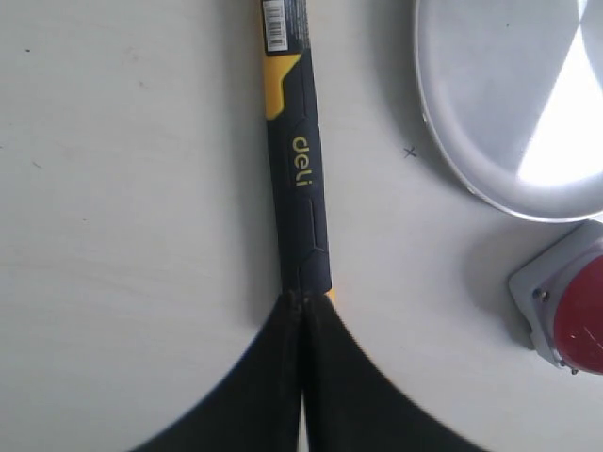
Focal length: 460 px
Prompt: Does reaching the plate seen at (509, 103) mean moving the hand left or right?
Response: right

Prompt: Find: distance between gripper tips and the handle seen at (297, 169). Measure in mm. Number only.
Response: 138

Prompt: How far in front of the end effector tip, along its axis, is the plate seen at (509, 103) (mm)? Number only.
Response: 204

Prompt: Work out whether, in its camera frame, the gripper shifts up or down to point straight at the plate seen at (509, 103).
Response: up

